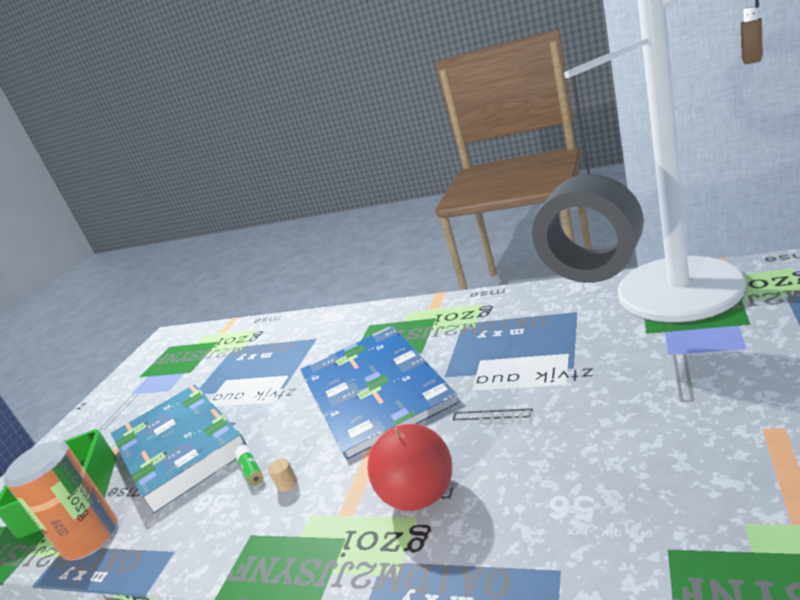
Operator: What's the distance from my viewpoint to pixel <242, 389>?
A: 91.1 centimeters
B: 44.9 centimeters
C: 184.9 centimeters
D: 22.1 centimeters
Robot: A
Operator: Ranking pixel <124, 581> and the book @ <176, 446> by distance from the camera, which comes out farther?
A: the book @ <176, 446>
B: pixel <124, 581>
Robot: A
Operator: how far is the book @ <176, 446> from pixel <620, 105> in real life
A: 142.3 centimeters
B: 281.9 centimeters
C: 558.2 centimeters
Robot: A
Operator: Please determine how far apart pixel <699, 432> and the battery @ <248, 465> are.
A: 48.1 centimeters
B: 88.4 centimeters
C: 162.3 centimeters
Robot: A
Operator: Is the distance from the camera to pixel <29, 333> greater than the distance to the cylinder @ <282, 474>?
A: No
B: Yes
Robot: B
